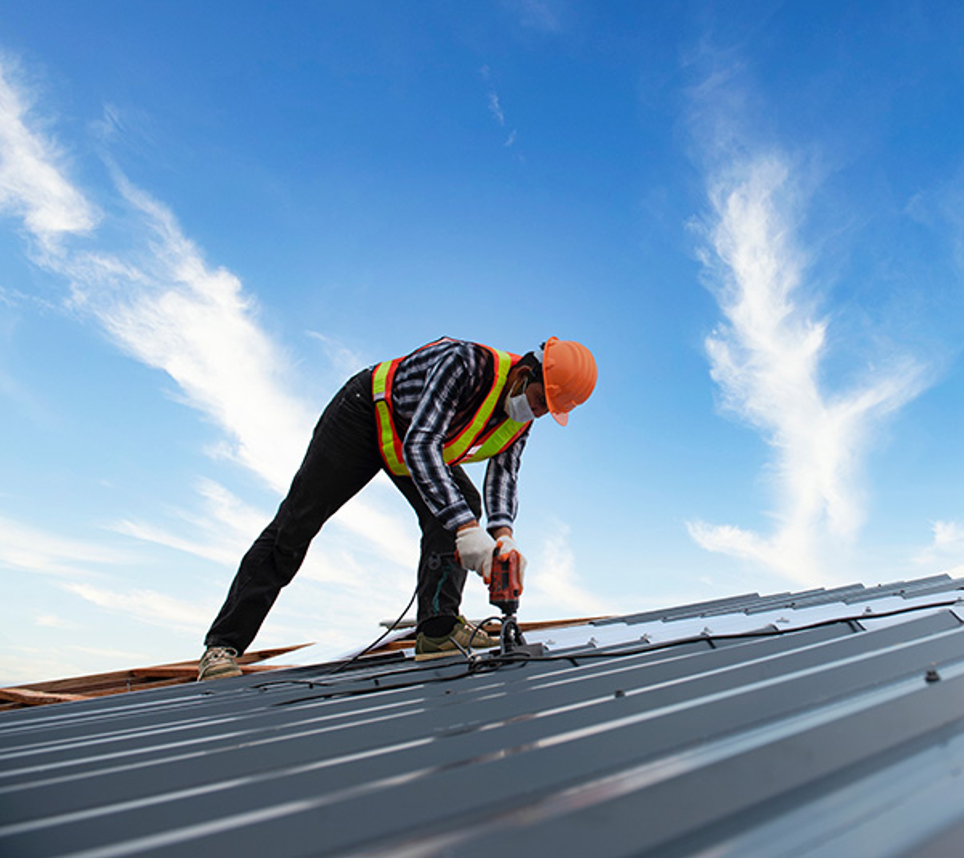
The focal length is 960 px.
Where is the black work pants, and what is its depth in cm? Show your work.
Location: (319, 501)
Opposite edges: (204, 642), (461, 469)
Size in pixels = sqrt((461 - 204)**2 + (642 - 469)**2) = 310 px
Physical size ~ 101.3 cm
Distance = focal length * physical size / size in pixels = 960 * 101.3 / 310 = 313.7 cm
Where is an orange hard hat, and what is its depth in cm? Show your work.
Location: (567, 376)
Opposite edges: (563, 425), (568, 340)
Size in pixels = sqrt((568 - 563)**2 + (425 - 340)**2) = 85 px
Physical size ~ 25.8 cm
Distance = focal length * physical size / size in pixels = 960 * 25.8 / 85 = 291.4 cm
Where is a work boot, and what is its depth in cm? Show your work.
Location: (454, 642)
Opposite edges: (416, 650), (498, 639)
Size in pixels = sqrt((498 - 416)**2 + (650 - 639)**2) = 83 px
Physical size ~ 25.5 cm
Distance = focal length * physical size / size in pixels = 960 * 25.5 / 83 = 294.9 cm
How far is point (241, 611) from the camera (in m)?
3.134
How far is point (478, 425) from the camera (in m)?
2.939
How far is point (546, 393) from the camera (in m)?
2.898
